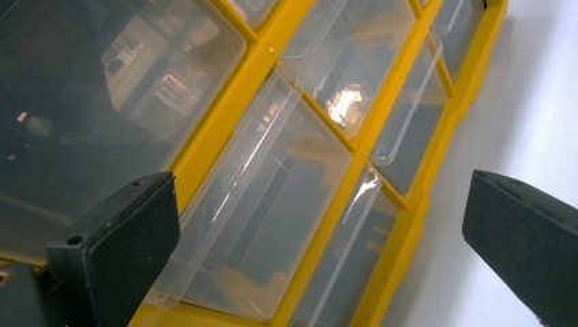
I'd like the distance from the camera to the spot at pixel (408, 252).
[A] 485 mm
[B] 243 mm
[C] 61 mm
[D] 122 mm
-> B
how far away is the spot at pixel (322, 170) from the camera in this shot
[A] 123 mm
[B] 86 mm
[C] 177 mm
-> C
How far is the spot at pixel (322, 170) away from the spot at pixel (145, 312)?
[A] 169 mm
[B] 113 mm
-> B
